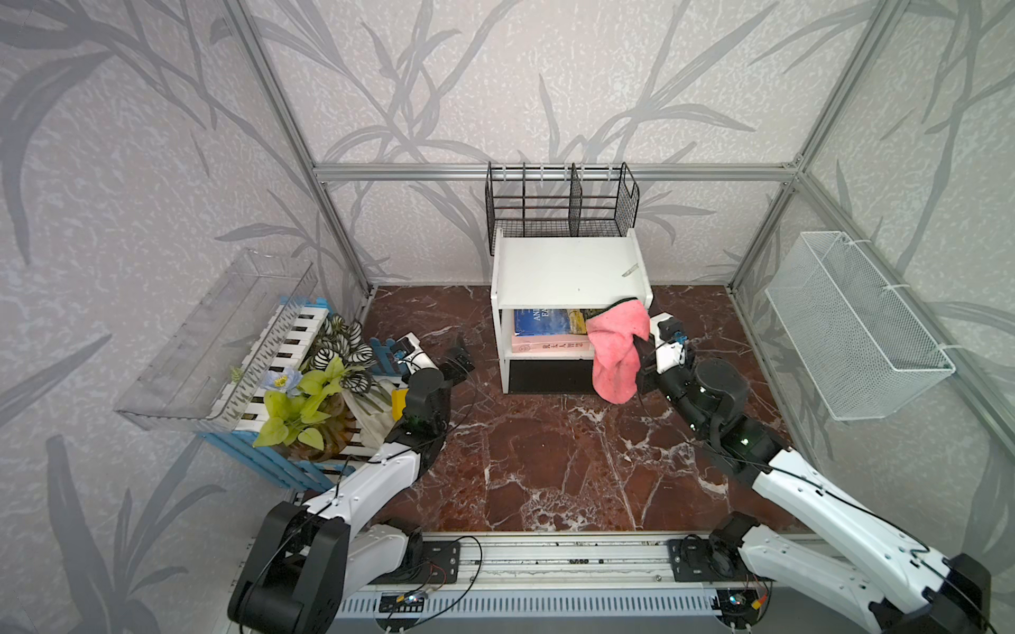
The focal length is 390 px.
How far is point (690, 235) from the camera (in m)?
1.147
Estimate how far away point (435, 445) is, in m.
0.646
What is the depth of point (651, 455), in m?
0.893
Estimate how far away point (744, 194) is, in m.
1.040
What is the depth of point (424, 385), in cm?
63.6
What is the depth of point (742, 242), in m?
1.162
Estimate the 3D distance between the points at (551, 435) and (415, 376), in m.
0.406
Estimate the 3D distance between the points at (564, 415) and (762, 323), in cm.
67.5
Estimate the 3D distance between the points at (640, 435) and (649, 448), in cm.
3.6
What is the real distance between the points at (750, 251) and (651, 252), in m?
0.287
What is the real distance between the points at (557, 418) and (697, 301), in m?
0.587
